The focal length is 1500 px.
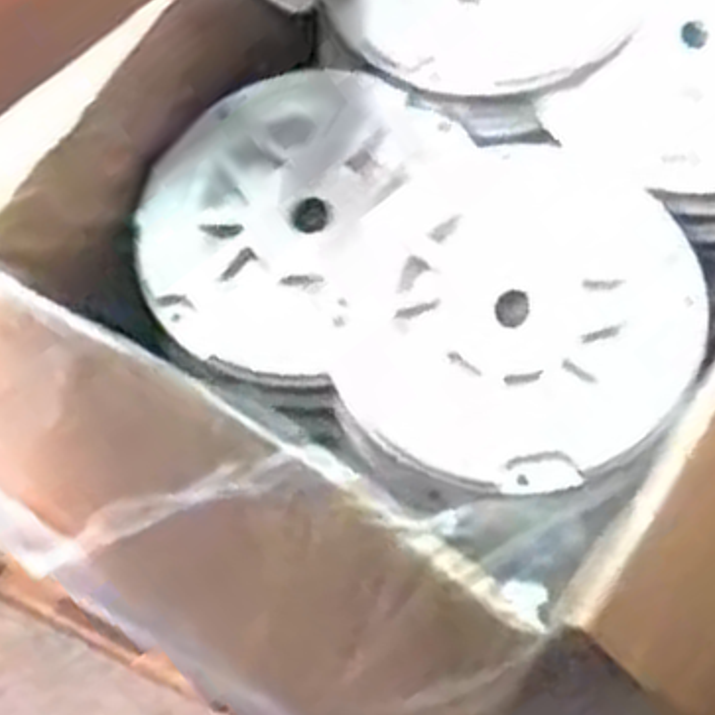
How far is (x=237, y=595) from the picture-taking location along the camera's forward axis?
55.0 cm

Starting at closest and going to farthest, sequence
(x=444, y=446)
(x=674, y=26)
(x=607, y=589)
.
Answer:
(x=607, y=589), (x=444, y=446), (x=674, y=26)

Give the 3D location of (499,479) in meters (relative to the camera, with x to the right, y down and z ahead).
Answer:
(0.051, 0.044, 0.537)

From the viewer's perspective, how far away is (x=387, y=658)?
0.522 m

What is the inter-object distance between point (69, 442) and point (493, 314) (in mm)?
163

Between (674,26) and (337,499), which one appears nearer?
(337,499)

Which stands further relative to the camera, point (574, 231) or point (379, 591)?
point (574, 231)

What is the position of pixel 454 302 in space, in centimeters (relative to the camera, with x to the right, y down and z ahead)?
(3.7, -2.1, 56.4)

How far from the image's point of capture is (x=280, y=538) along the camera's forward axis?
1.732 feet

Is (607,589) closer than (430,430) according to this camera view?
Yes

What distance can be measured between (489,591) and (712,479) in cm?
8.7

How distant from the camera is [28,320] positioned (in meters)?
0.551

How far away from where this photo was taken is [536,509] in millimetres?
525

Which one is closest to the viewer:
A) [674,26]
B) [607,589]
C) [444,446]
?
[607,589]

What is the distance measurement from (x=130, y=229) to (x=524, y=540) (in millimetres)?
212

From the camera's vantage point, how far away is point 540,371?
0.548 metres

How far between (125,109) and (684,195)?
8.71 inches

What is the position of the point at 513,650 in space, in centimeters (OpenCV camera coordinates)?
(5.2, 9.7, 49.0)

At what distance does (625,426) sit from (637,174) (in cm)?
11.0

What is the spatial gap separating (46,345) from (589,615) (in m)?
0.218

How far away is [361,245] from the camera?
1.914ft

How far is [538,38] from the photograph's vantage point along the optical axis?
2.016ft

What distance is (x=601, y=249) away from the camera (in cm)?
56.5
